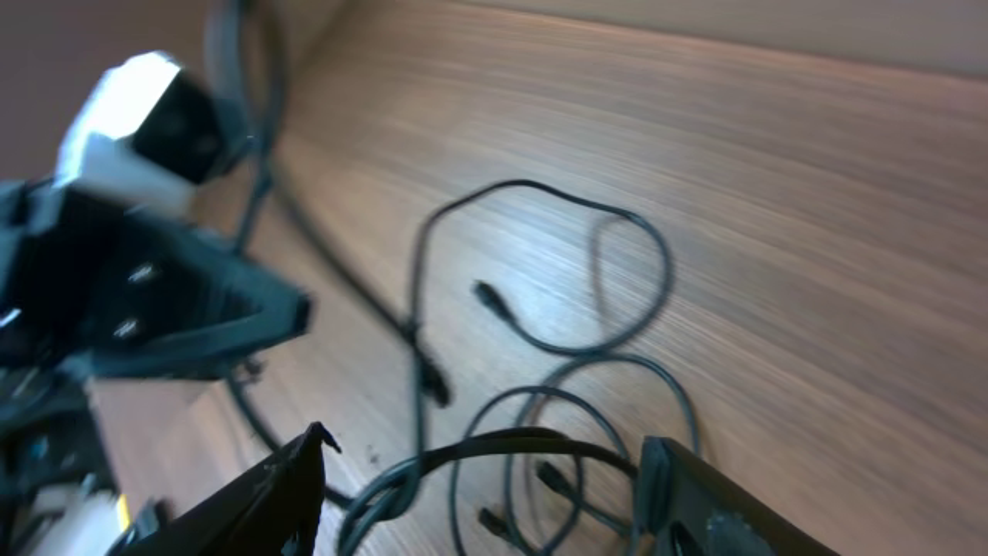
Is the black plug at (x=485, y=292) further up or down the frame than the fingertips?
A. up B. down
A. up
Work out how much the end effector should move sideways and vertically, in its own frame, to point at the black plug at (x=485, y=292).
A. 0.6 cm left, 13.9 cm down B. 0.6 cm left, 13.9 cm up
A. 0.6 cm left, 13.9 cm down
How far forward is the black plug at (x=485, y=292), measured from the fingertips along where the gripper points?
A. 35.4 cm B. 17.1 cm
A. 35.4 cm
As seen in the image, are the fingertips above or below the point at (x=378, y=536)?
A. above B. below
A. above
